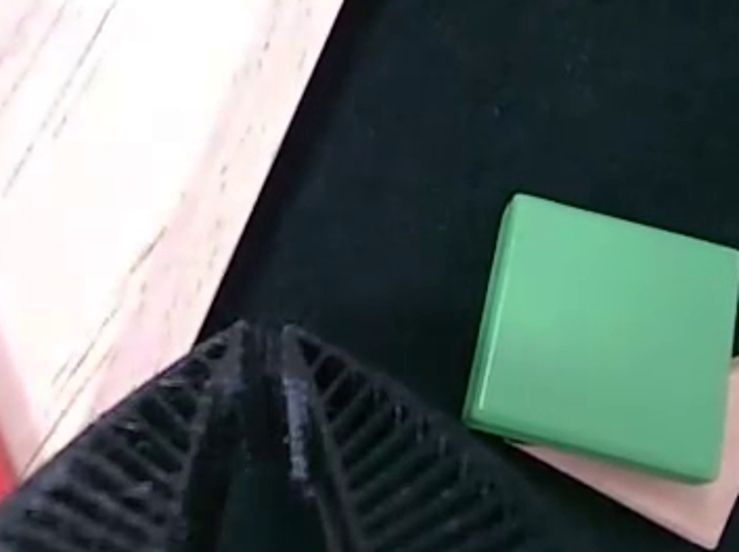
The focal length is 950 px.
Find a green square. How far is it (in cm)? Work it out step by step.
Location: (606, 335)
Edges: (483, 308), (730, 368)
Apparent size = √((730 − 483)² + (368 − 308)²) = 254 px
Real size ≈ 3.6 cm
Distance = focal length × real size / apparent size = 950 × 3.6 / 254 = 13.5 cm
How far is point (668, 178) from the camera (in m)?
0.153
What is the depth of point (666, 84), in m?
0.154
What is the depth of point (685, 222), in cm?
15.3
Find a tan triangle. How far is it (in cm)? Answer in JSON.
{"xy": [731, 450], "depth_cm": 14.3}
